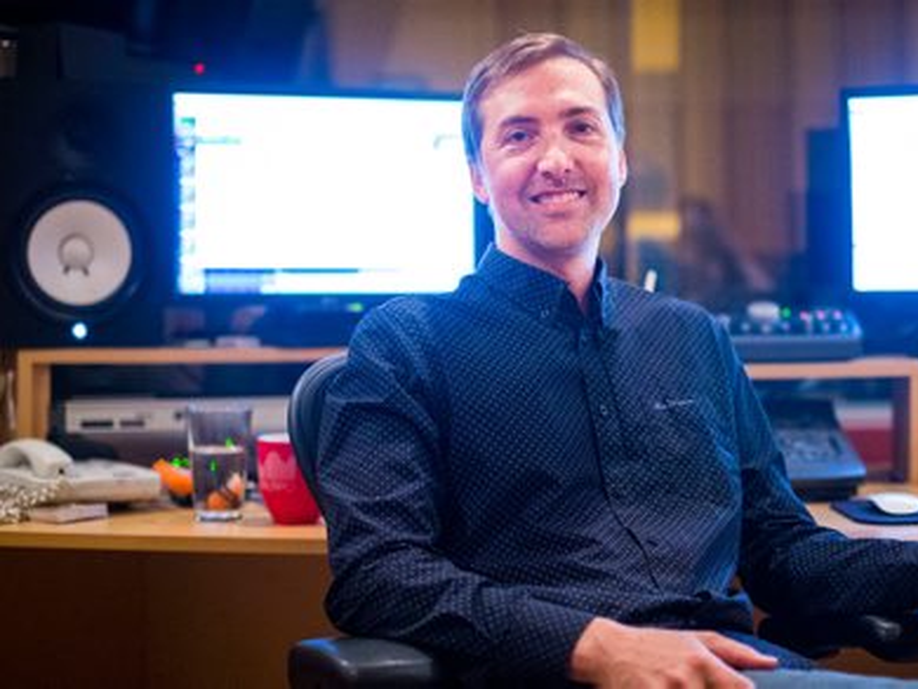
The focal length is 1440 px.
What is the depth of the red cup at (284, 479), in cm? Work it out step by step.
Edge pixels: (261, 434), (301, 525)
Real span ≈ 13.5 cm
Span in pixels = √((301 − 261)² + (525 − 434)²) = 99 px
Distance = focal length × real span / span in pixels = 1440 × 13.5 / 99 = 196.4 cm
